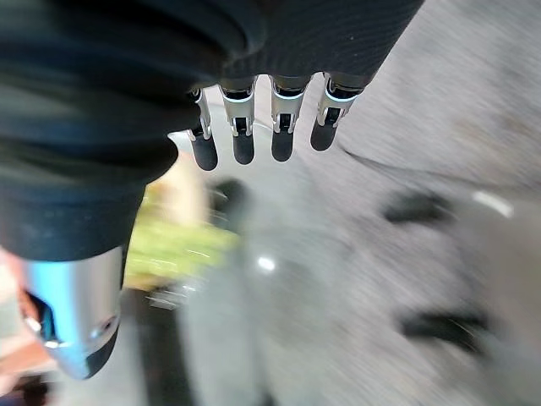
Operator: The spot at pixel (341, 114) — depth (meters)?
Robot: 0.148 meters, roughly.
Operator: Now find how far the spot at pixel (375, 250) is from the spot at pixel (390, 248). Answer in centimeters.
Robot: I'd say 3.1 centimeters.
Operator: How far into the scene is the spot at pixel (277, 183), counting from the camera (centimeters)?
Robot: Somewhere near 72.7 centimeters.
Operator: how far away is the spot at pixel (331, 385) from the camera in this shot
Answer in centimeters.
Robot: The depth is 68.3 centimeters.
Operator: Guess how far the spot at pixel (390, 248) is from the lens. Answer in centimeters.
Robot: Looks like 62.1 centimeters.
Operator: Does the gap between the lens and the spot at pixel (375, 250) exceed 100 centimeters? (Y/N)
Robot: N
